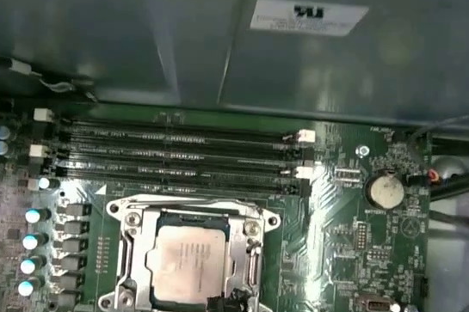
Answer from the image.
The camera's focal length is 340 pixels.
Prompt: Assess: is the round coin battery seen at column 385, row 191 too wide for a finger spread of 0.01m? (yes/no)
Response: yes

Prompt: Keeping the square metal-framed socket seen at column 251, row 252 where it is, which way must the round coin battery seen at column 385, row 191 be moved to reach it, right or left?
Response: left

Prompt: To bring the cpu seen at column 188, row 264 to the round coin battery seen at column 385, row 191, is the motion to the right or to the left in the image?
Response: right

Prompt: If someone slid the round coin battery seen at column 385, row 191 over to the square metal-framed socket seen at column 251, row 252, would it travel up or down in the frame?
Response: down

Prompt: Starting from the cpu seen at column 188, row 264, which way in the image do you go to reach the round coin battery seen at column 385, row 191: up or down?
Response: up

